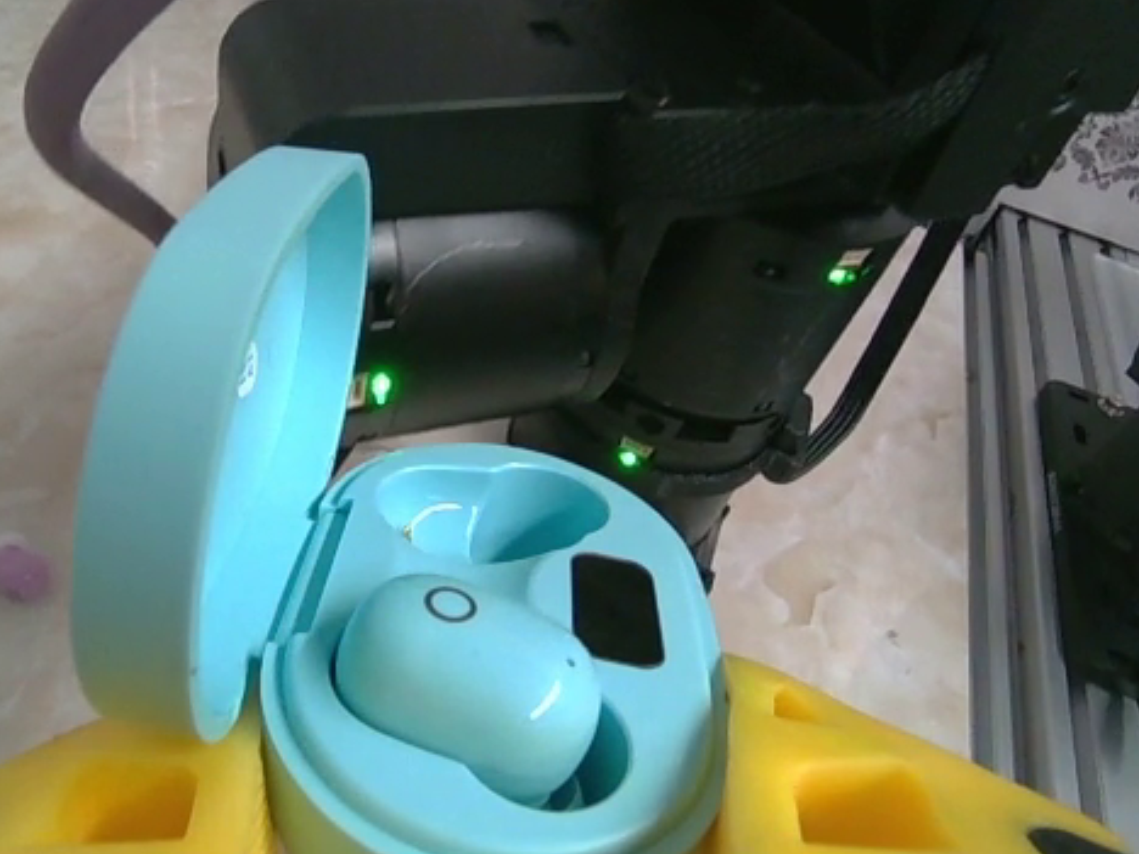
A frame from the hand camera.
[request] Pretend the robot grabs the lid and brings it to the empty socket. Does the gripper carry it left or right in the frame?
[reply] right
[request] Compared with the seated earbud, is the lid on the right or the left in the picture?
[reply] left
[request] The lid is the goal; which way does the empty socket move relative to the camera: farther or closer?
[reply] closer
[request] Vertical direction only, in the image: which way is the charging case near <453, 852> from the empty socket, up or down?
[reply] down
